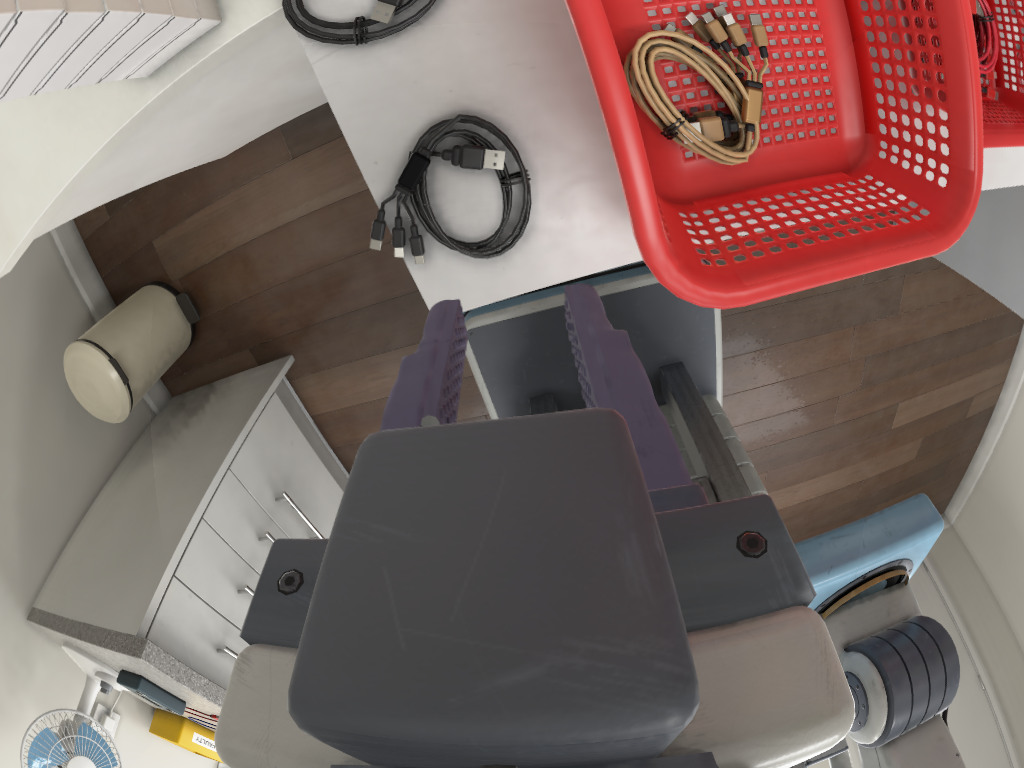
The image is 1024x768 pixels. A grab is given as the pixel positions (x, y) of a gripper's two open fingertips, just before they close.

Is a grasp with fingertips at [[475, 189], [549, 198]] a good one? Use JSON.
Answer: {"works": false, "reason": "blocked"}

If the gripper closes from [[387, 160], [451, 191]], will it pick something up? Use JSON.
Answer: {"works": true}

